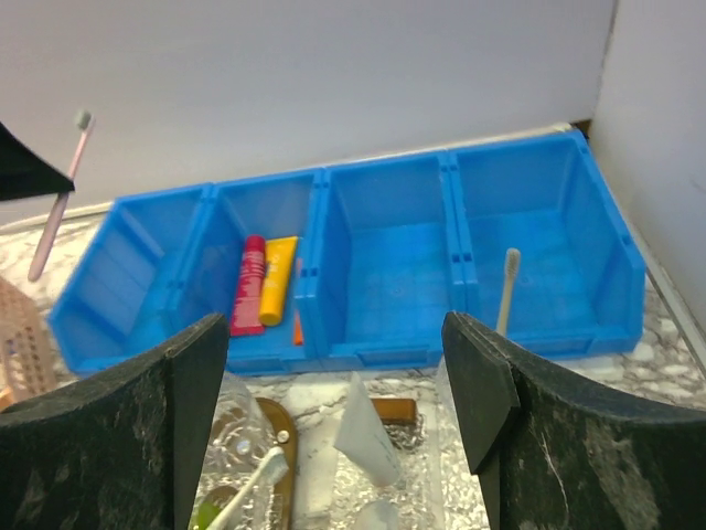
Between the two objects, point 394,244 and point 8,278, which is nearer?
point 394,244

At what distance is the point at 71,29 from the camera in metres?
0.579

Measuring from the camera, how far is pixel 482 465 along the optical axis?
10.7 centimetres

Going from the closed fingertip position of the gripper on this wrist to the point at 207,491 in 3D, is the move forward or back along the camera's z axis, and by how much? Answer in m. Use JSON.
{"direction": "forward", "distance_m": 0.181}

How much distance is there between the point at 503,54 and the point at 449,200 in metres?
0.290

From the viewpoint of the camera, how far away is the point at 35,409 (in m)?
0.071

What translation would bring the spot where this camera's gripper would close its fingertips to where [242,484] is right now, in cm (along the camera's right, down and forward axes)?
(-8.2, 15.2, 18.9)

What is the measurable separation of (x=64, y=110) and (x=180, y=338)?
0.737m

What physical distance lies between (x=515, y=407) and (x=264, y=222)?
1.828 feet

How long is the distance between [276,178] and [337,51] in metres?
0.207

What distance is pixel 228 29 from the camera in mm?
580

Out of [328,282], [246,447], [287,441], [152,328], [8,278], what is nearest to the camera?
[246,447]

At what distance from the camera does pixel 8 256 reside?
30.24 inches

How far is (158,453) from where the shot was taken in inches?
3.68

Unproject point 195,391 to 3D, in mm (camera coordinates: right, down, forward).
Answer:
(-43, 33, 116)

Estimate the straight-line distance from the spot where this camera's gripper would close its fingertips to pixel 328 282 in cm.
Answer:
32.0

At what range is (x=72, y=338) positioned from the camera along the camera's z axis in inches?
19.50

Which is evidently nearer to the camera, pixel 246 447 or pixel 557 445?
pixel 557 445

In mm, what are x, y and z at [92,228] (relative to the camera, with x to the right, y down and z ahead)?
(-469, -70, 768)

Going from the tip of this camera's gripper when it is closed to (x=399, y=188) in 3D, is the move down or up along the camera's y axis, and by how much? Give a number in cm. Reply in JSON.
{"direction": "up", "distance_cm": 11.9}

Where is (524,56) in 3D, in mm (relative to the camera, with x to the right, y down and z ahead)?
(240, -298, 609)

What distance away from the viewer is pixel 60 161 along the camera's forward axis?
742mm

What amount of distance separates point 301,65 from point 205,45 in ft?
0.438

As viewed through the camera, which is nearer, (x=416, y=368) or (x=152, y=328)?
(x=416, y=368)

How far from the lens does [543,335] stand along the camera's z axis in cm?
40.7

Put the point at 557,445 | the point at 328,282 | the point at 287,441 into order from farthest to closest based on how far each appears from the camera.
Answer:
the point at 328,282 > the point at 287,441 > the point at 557,445

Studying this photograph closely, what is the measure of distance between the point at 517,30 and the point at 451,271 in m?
0.392
